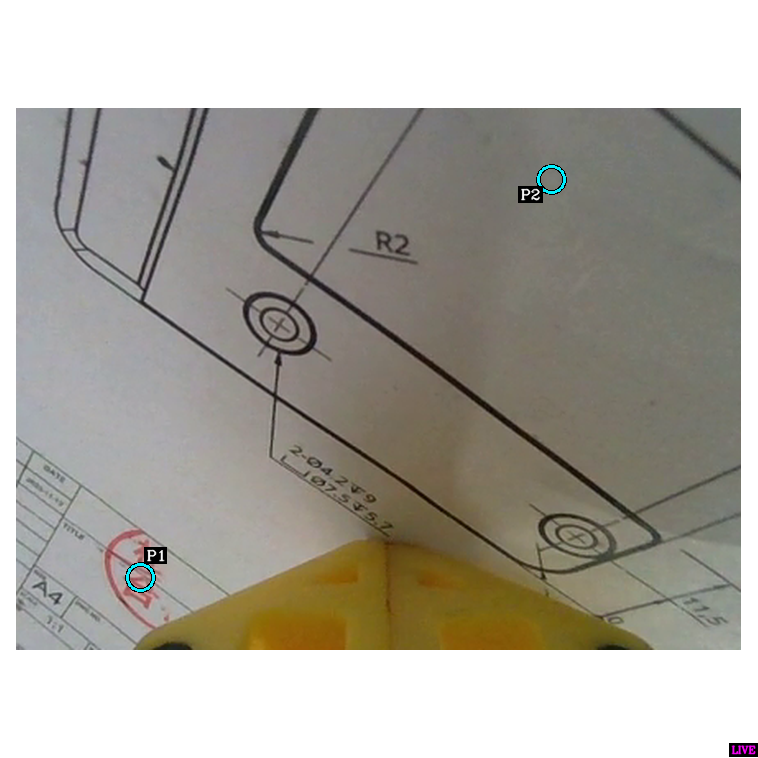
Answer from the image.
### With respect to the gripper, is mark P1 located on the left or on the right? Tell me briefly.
Left!

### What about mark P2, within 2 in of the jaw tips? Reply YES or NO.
NO

